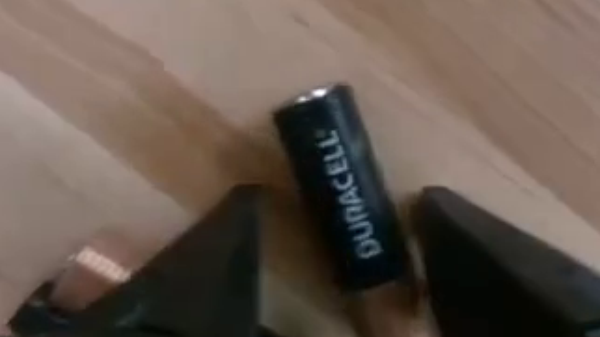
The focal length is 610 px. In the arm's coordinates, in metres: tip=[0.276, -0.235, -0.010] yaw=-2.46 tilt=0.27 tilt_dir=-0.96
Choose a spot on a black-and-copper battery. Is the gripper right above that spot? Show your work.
Black-and-copper battery: pixel (349, 226)
Spot straight below the gripper: (350, 212)
Error right in the image ≈ -0.001 m
Error up in the image ≈ 0.000 m
Image right, in the arm's axes = (cos(yaw), sin(yaw)) = (cos(-2.46), sin(-2.46)) = (-0.777, -0.630)
Image up, in the arm's axes = (-sin(yaw), cos(yaw)) = (0.630, -0.777)
Move = error right × image right + error up × image up = -0.001 × (-0.777, -0.630) + 0.000 × (0.630, -0.777) = (0.001, 0.001) m
New position = tip + move = (0.276, -0.235) + (0.001, 0.001) = (0.277, -0.234) m
Length of the move = √(0.001² + 0.001²) = 0.001 m
Lined up (within 0.02 m)? 0.001 < 0.02, so yes
